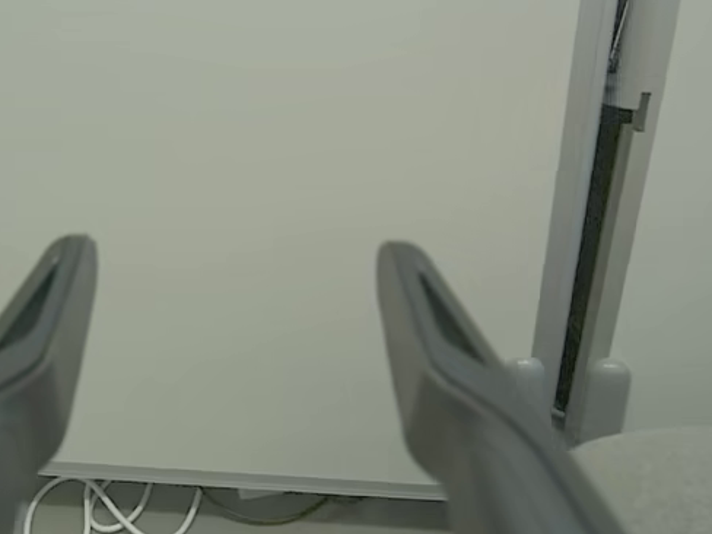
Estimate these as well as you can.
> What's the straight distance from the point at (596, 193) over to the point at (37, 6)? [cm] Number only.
53.9
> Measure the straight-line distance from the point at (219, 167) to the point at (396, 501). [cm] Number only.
48.4
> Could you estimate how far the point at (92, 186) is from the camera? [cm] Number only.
65.9
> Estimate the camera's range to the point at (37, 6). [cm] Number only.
58.8
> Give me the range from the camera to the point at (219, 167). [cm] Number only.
65.7
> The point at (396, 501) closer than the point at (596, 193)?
no
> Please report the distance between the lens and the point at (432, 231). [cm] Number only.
69.1
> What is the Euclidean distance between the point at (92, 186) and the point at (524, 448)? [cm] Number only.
64.8
